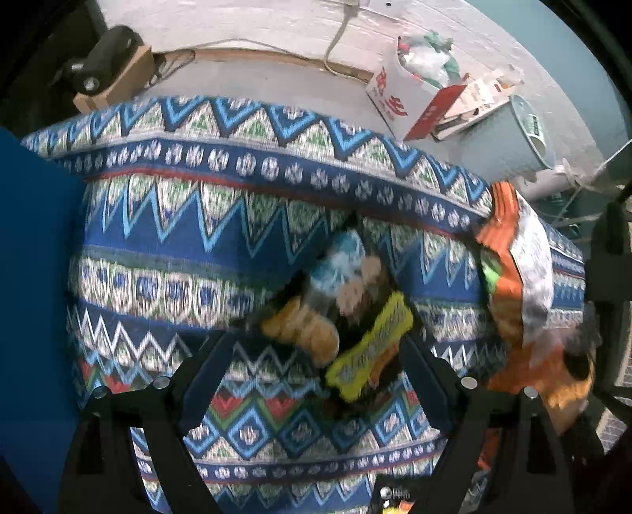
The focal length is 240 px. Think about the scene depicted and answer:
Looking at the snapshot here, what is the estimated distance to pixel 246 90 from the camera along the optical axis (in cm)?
50.4

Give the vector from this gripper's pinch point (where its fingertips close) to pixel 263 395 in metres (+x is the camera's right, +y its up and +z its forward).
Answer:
(-0.031, -0.044, 0.001)

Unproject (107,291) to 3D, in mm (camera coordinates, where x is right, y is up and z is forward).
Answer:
(-118, -14, 100)

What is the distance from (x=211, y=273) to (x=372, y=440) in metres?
0.171

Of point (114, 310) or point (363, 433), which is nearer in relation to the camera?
point (114, 310)

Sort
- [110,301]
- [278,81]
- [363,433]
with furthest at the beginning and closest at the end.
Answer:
1. [278,81]
2. [363,433]
3. [110,301]

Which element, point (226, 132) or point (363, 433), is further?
point (363, 433)

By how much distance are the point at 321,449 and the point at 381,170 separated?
0.196 m

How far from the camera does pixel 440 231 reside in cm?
15.4

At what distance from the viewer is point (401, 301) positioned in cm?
13.1

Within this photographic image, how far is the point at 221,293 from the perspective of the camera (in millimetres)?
124

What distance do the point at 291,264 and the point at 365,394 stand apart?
8.6 cm

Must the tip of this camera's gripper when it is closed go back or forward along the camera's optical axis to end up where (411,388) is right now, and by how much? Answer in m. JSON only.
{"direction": "forward", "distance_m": 0.031}

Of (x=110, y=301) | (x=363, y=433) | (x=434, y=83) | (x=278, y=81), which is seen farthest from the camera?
(x=278, y=81)

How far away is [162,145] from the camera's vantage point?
0.354 ft

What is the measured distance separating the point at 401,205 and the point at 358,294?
0.069m

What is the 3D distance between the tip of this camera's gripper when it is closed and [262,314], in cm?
3.0

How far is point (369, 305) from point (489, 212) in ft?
0.445

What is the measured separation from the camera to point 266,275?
13.3 centimetres

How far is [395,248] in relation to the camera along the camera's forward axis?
15.2 centimetres

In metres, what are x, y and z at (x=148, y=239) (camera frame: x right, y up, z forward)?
(-0.090, 0.014, 0.109)

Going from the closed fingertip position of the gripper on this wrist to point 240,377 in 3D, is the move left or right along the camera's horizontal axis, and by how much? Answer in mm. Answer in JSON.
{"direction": "left", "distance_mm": 43}

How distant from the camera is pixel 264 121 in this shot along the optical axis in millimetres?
119

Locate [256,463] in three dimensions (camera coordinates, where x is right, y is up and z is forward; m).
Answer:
(-0.041, -0.139, 0.126)

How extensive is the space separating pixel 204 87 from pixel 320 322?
0.706 m

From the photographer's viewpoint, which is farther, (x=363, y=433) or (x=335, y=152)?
(x=363, y=433)

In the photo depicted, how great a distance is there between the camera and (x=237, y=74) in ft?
1.633
